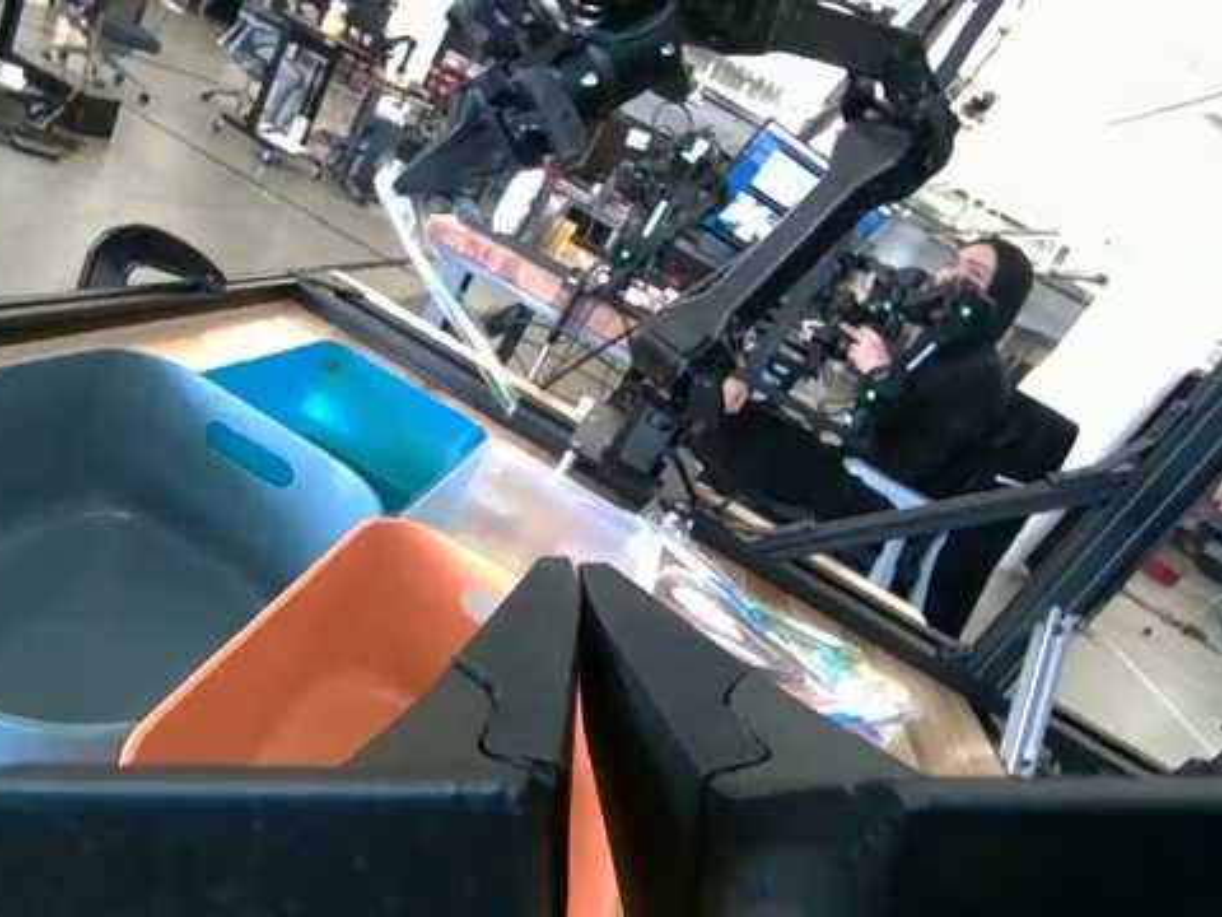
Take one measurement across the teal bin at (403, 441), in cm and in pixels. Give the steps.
Actual size ~ 14.2 cm
Opposite edges: (249, 360), (462, 485)
Size in the image = sqrt((462 - 249)**2 + (485 - 360)**2) = 247 px
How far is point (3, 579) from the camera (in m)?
0.324
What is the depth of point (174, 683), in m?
0.322
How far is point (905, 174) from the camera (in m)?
0.691
